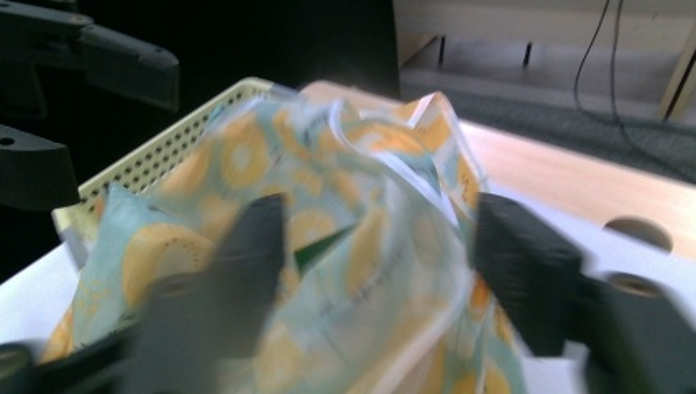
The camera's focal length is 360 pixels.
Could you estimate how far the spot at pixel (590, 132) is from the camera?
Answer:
122 cm
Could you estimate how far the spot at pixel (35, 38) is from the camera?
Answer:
14 cm
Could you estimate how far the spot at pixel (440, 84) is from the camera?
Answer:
167 cm
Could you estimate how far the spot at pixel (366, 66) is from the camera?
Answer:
132 cm
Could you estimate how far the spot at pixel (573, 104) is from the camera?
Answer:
134 cm
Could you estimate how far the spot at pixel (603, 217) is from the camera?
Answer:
34 cm
